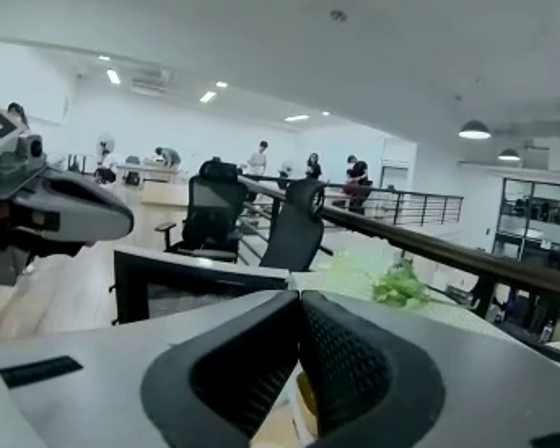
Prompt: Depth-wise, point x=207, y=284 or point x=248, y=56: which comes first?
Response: Point x=207, y=284 is closer to the camera.

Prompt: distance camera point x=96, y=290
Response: About 1.90 meters from the camera.

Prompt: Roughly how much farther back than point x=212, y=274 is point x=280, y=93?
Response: 2.63 meters farther.

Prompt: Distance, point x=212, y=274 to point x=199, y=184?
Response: roughly 1.69 meters

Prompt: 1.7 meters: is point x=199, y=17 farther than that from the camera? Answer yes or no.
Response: Yes

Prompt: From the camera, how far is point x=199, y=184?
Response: The camera is 2.00 meters from point x=199, y=184.

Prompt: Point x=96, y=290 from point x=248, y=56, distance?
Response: The distance is about 3.04 meters.

